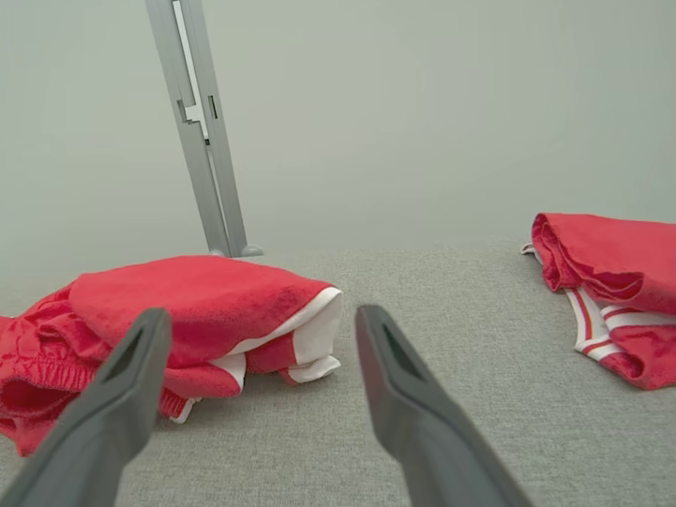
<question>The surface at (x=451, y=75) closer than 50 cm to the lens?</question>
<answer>No</answer>
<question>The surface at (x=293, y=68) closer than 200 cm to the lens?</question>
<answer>Yes</answer>
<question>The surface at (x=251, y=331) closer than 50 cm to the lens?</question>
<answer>Yes</answer>
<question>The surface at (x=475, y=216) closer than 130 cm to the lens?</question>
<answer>Yes</answer>
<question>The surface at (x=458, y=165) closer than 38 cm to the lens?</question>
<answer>No</answer>
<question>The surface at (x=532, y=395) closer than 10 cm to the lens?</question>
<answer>No</answer>
